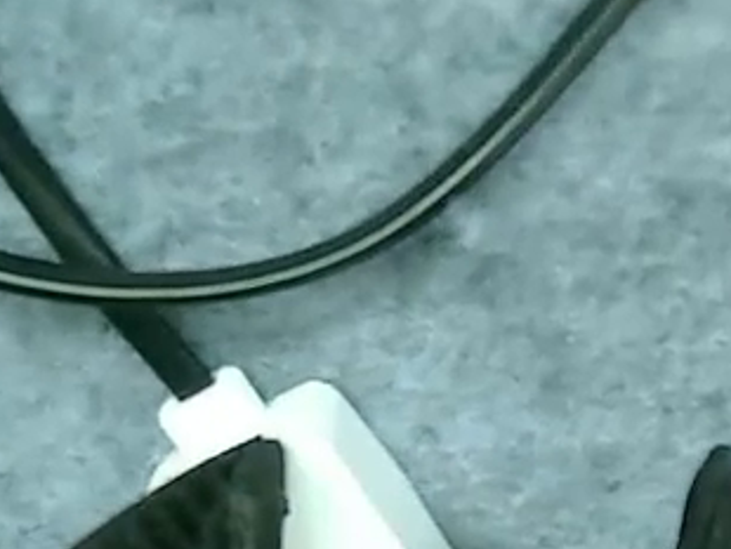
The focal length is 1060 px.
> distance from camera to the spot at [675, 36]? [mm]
114 mm
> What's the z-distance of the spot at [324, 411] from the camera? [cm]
13.0 cm
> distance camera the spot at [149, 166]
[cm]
12.0 cm
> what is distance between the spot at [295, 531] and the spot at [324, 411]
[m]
0.015 m
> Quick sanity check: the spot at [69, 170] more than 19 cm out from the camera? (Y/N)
N
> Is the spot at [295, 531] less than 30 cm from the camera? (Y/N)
Y
